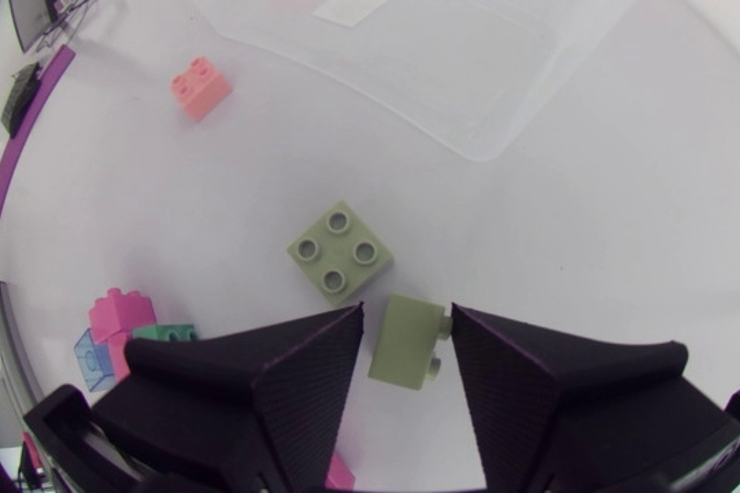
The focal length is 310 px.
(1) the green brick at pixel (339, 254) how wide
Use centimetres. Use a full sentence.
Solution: The green brick at pixel (339, 254) measures 3.1 centimetres across.
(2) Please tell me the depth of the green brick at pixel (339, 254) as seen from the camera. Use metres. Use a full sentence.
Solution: In this image, the depth of the green brick at pixel (339, 254) is roughly 0.117 metres.
